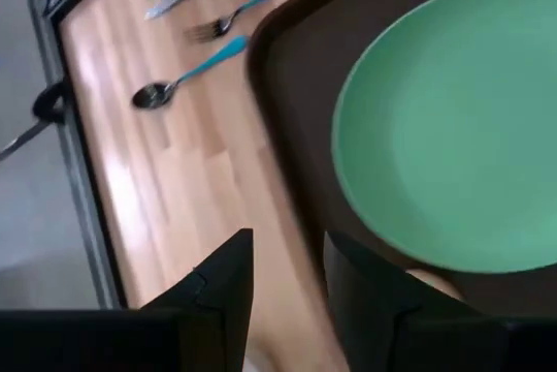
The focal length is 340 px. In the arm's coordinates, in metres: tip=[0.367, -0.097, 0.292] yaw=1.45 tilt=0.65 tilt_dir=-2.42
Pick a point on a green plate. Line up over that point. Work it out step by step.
Green plate: pixel (461, 135)
Where the gripper would land: (400, 222)
Error right in the picture ≈ 0.057 m
Error up in the picture ≈ 0.086 m
Picture right, in the arm's axes = (cos(yaw), sin(yaw)) = (cos(1.45), sin(1.45)) = (0.121, 0.993)
Picture up, in the arm's axes = (-sin(yaw), cos(yaw)) = (-0.993, 0.121)
Move = error right * picture right + error up * picture up = 0.057 * (0.121, 0.993) + 0.086 * (-0.993, 0.121) = (-0.079, 0.067) m
Goal = tip + move = (0.367, -0.097) + (-0.079, 0.067) = (0.288, -0.030) m
Length of the move = sqrt((-0.079)^2 + 0.067^2) = 0.104 m
Lined up before the move (within 0.02 m)? 0.104 >= 0.02, so no
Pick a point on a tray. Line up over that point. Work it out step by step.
Tray: pixel (313, 37)
Where the gripper would land: (400, 222)
Error right in the picture ≈ -0.093 m
Error up in the picture ≈ 0.220 m
Picture right, in the arm's axes = (cos(yaw), sin(yaw)) = (cos(1.45), sin(1.45)) = (0.121, 0.993)
Picture up, in the arm's axes = (-sin(yaw), cos(yaw)) = (-0.993, 0.121)
Move = error right * picture right + error up * picture up = -0.093 * (0.121, 0.993) + 0.220 * (-0.993, 0.121) = (-0.230, -0.066) m
Goal = tip + move = (0.367, -0.097) + (-0.230, -0.066) = (0.137, -0.163) m
Length of the move = sqrt((-0.230)^2 + (-0.066)^2) = 0.239 m
Lined up before the move (within 0.02 m)? 0.239 >= 0.02, so no
